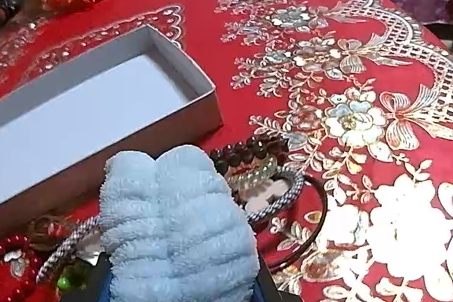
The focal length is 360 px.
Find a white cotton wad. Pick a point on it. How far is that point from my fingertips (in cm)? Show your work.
Where the fingertips would meet: pixel (176, 271), depth ~ 12.9 cm
White cotton wad: pixel (178, 243), depth ~ 10.7 cm
Forward = object depth - fingertip depth = 10.7 - 12.9 = -2.2 cm
Right of the fingertips ~ 0.0 cm
Down from the fingertips ~ -1.5 cm
Straight-line distance = sqrt(forward**2 + right**2 + down**2) = sqrt((-2.2)**2 + 0.0**2 + (-1.5)**2) = 2.7 cm
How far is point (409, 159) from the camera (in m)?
0.21
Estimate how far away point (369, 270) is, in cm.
17.1
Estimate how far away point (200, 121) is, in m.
0.28
